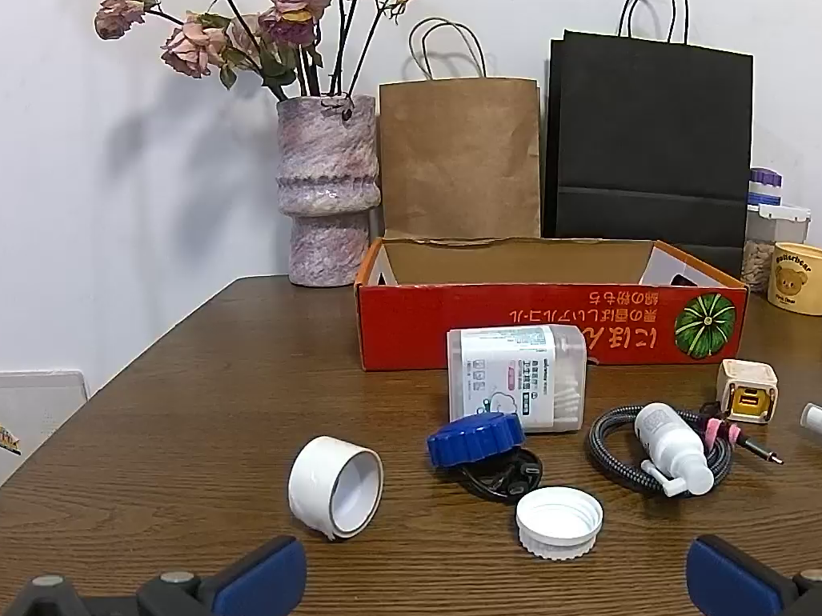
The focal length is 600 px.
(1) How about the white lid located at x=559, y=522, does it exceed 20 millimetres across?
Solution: yes
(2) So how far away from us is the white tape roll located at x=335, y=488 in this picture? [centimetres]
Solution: Somewhere near 28.8 centimetres.
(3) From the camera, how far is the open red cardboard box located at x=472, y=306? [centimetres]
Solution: 46.3 centimetres or so.
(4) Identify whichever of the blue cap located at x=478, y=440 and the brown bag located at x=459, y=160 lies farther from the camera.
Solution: The brown bag, I'd say.
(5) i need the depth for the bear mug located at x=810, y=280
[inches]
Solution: Roughly 26.6 inches from the viewpoint.
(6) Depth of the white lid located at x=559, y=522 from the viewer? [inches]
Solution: That's 10.9 inches.
